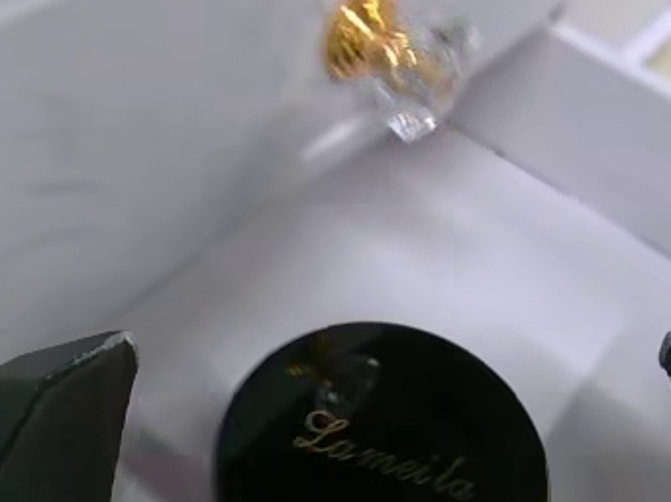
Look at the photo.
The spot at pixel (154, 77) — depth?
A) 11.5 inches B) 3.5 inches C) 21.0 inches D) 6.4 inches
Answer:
B)
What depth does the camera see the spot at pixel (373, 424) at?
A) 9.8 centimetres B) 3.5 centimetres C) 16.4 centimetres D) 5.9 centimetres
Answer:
A)
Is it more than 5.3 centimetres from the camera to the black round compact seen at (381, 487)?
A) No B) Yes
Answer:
B)
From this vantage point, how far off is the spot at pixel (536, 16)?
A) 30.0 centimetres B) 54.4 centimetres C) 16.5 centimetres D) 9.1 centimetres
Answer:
C)
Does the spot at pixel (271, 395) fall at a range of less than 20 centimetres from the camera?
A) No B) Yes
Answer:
B)
